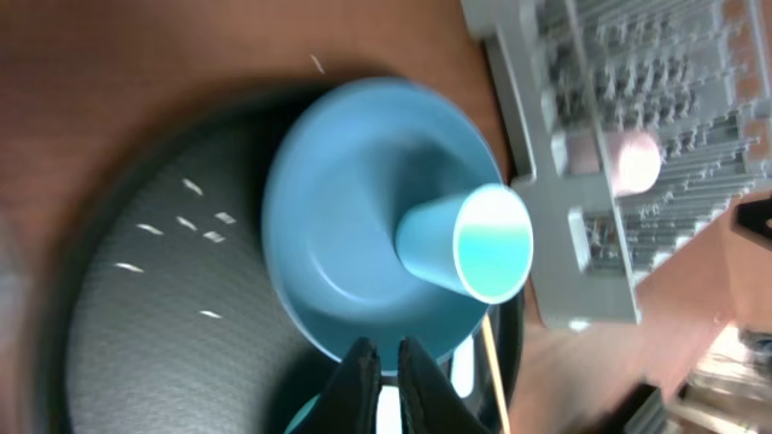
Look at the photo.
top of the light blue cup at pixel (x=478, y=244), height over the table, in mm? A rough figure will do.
It reaches 90 millimetres.
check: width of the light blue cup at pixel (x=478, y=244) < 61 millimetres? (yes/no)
No.
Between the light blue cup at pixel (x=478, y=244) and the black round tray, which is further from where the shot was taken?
Looks like the light blue cup.
